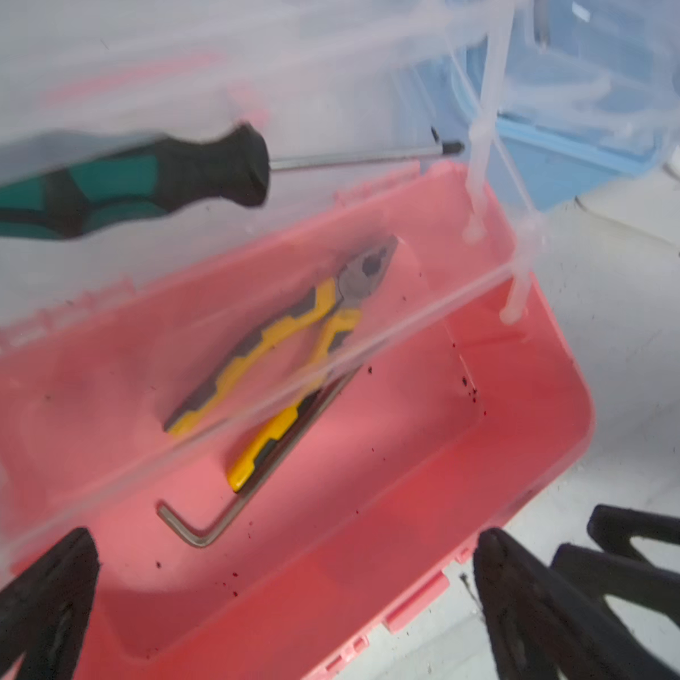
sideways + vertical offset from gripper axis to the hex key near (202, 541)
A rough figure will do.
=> 49 millimeters to the left, 99 millimeters down
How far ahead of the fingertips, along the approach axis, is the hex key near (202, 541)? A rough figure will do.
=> 75 millimeters
